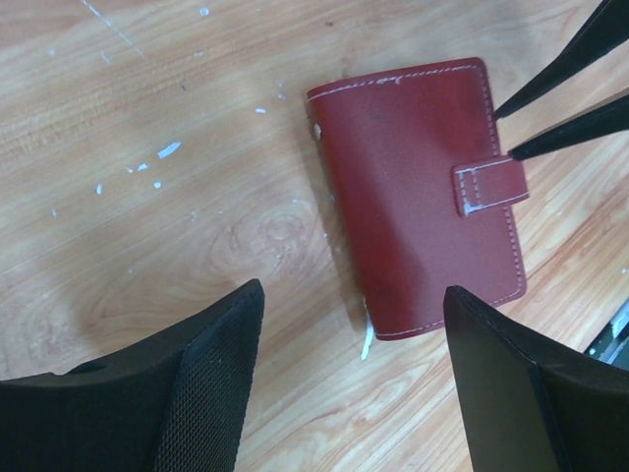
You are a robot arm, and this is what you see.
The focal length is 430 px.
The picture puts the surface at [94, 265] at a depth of 14.8 centimeters.
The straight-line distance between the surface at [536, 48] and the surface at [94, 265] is 25.1 centimeters.
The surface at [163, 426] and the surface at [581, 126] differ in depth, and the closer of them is the surface at [163, 426].
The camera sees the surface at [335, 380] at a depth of 18.1 centimeters.
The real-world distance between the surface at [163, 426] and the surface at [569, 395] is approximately 6.7 centimeters.
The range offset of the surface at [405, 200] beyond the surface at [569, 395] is 10.6 centimeters.
